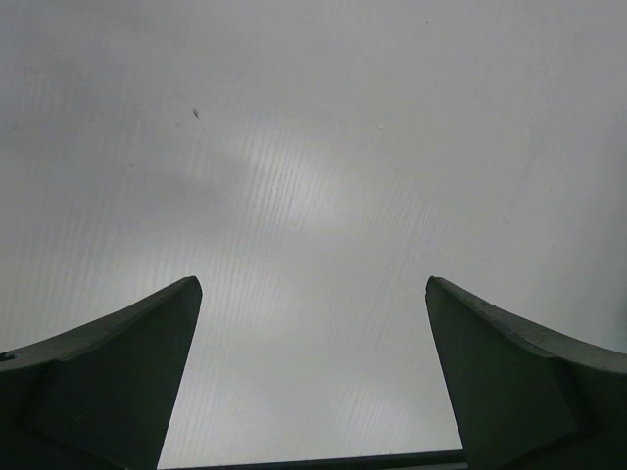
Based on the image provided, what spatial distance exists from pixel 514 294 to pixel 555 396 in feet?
1.200

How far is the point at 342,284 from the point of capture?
1.020 feet

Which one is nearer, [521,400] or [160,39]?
[521,400]

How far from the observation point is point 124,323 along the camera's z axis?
96 mm

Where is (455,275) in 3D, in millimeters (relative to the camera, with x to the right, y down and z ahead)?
(128, 32, 356)

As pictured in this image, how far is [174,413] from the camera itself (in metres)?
0.288

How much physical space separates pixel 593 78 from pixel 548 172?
93mm

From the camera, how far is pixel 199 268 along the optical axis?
263mm

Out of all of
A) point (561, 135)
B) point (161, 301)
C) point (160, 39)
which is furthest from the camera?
point (561, 135)

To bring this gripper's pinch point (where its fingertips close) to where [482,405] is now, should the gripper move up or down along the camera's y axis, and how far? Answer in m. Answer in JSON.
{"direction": "down", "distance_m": 0.027}

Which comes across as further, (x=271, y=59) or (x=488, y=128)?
(x=488, y=128)

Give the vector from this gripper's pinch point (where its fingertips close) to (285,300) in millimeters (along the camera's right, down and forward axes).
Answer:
(-22, 28, 146)

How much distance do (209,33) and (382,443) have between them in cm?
38.9

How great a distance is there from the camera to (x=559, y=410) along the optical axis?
6.9cm

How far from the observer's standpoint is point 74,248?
23.1 centimetres

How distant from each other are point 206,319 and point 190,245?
5.7cm

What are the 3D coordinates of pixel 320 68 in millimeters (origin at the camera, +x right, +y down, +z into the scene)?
(3, -116, 256)

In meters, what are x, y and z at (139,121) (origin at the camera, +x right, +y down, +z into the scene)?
(-0.104, -0.070, 0.225)

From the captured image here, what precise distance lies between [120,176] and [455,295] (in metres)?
0.202

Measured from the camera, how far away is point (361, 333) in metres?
0.332

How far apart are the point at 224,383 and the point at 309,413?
8.7 cm

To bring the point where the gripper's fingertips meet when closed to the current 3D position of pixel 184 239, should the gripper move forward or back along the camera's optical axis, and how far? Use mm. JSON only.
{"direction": "forward", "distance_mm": 104}

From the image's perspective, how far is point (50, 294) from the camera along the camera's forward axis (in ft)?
0.763

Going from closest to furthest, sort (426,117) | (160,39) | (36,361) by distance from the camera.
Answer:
(36,361)
(160,39)
(426,117)

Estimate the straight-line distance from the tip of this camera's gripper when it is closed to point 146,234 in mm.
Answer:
144

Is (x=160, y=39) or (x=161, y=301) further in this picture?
(x=160, y=39)

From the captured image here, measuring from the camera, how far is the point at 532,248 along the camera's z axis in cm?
38.7
